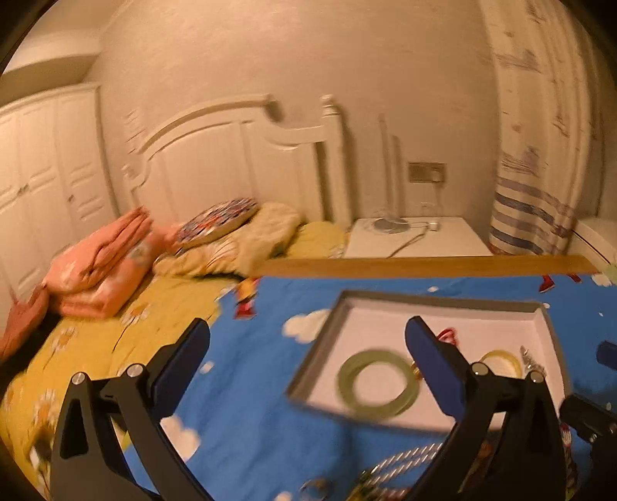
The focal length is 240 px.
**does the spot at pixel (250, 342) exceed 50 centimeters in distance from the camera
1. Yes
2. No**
2.

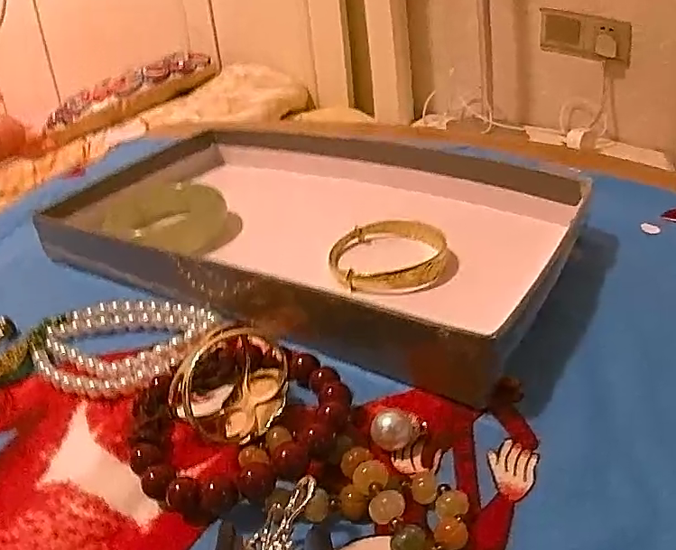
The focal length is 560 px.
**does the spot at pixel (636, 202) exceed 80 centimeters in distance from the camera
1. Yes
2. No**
2.

